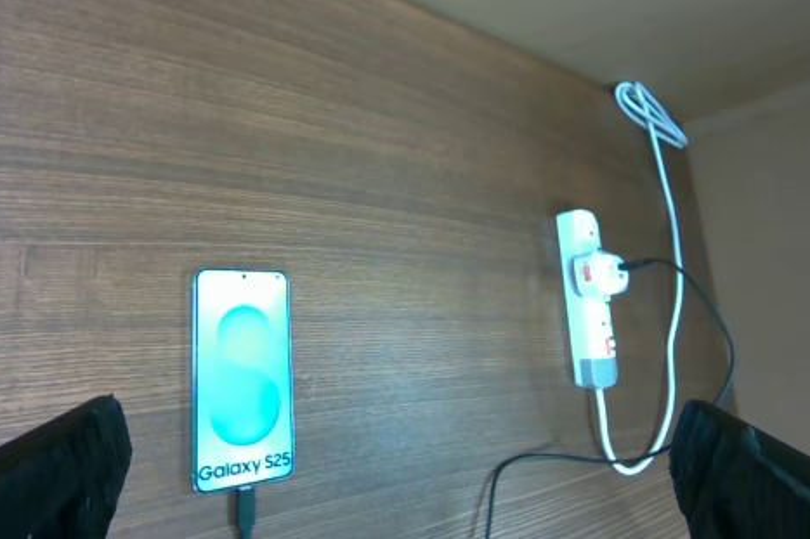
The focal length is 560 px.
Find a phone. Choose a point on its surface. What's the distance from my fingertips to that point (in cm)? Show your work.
Where the fingertips would meet: pixel (403, 427), depth ≈ 9.5 cm
Phone: pixel (243, 423), depth ≈ 37.7 cm
Forward = object depth - fingertip depth = 37.7 - 9.5 = 28.2 cm
Right of the fingertips ≈ -11.0 cm
Down from the fingertips ≈ 9.8 cm
Straight-line distance = √(forward² + right² + down²) = √(28.2² + (-11.0)² + 9.8²) = 31.8 cm
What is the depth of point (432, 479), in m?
0.475
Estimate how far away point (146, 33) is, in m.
0.401
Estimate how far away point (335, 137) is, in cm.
48.9
